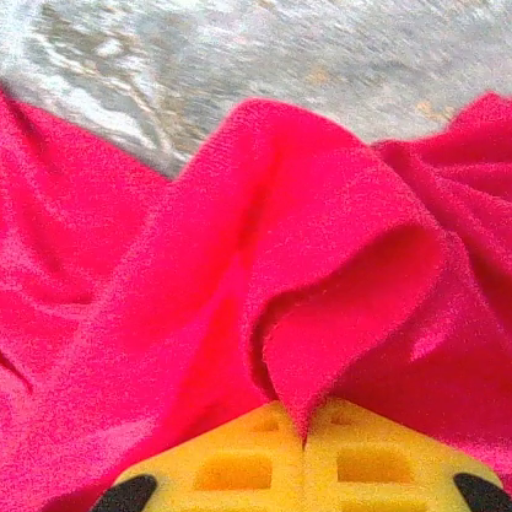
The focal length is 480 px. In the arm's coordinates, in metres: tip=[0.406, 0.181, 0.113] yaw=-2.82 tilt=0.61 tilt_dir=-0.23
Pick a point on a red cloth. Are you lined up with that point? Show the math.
Red cloth: at (511, 321)
Going straight down, the gripper lands at: (442, 301)
Error right in the picture ≈ 0.028 m
Error up in the picture ≈ 0.004 m
Picture right, in the arm's axes = (cos(yaw), sin(yaw)) = (cos(-2.82), sin(-2.82)) = (-0.949, -0.316)
Picture up, in the arm's axes = (-sin(yaw), cos(yaw)) = (0.316, -0.949)
Move = error right · picture right + error up · picture up = 0.028 · (-0.949, -0.316) + 0.004 · (0.316, -0.949) = (-0.025, -0.013) m
Goal = tip + move = (0.406, 0.181) + (-0.025, -0.013) = (0.381, 0.168) m
Distance to move = √((-0.025)² + (-0.013)²) = 0.028 m
Lined up (within 0.02 m)? 0.028 ≥ 0.02, so no
